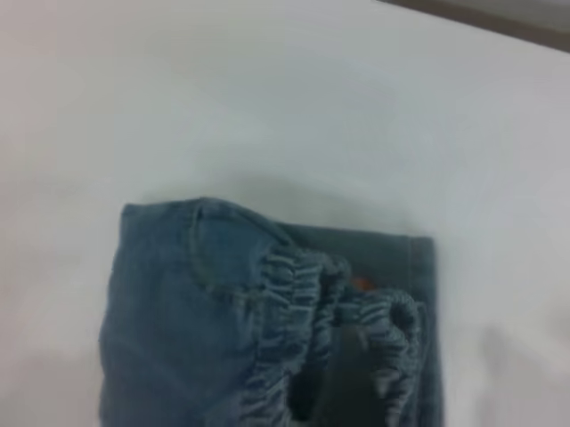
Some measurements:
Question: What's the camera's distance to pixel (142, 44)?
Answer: 0.556 m.

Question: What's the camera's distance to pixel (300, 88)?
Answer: 0.474 m.

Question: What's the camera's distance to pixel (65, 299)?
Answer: 0.510 m.

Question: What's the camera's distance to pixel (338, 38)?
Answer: 0.475 m.

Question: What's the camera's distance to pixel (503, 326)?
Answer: 0.369 m.

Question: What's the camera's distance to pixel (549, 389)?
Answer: 0.350 m.

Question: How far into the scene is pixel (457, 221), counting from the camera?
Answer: 0.397 m.

